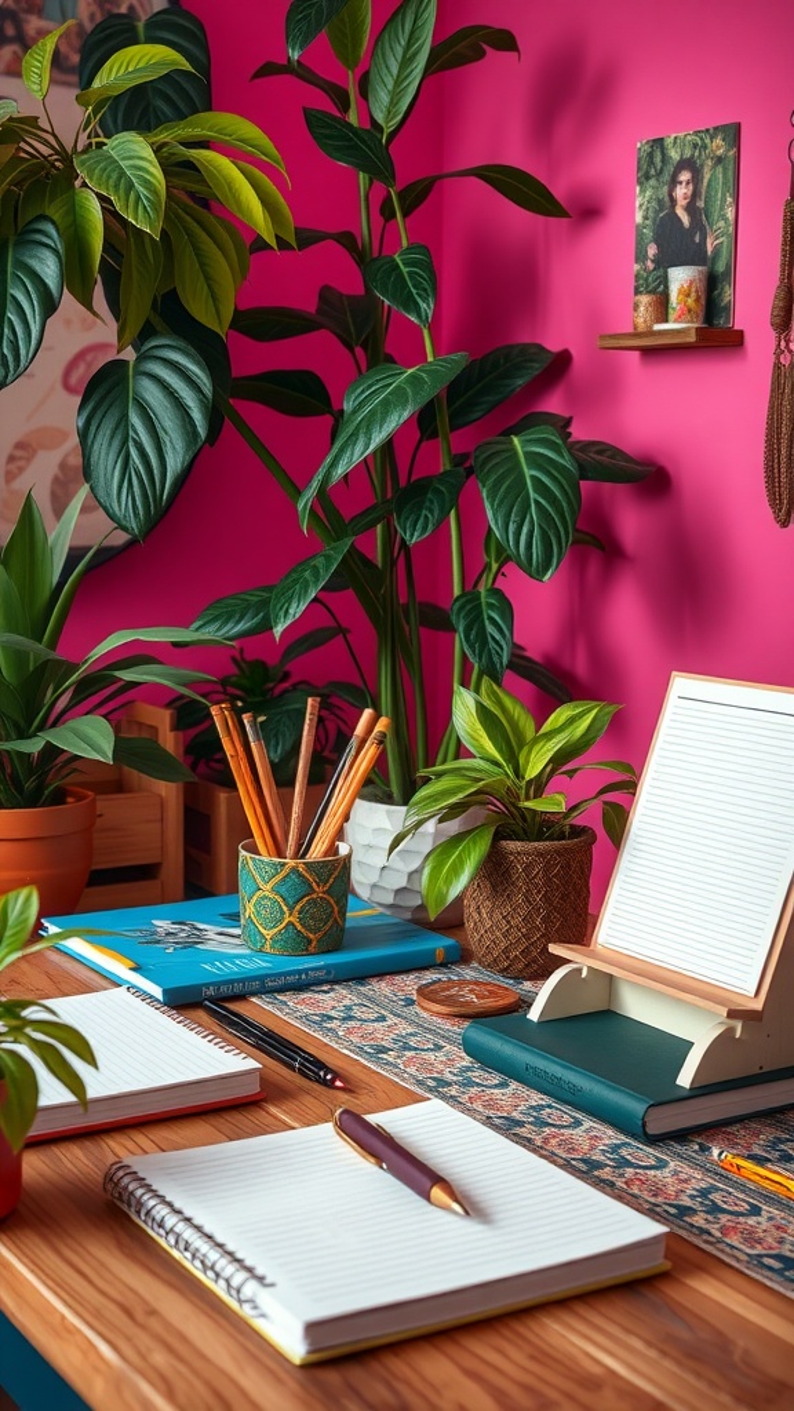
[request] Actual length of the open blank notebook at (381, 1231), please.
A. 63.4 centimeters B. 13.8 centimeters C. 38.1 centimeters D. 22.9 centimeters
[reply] D
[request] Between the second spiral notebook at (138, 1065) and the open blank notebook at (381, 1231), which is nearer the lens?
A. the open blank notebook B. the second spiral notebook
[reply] A
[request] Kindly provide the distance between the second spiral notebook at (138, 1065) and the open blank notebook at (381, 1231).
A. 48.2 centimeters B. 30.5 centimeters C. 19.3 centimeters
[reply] C
